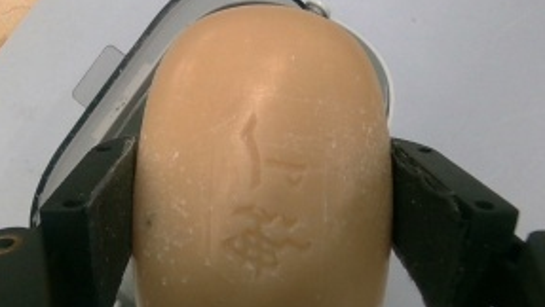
> quick check: the surface at (329, 2) or the oval tan soap bar @ (263, 205) closer to cam?
oval tan soap bar @ (263, 205)
> Based on this photo, what's the distance between the surface at (361, 271) and the oval tan soap bar @ (263, 205) in m?
0.025
> Give the depth of the surface at (2, 288) relative to the camera. I need it in m.
0.056
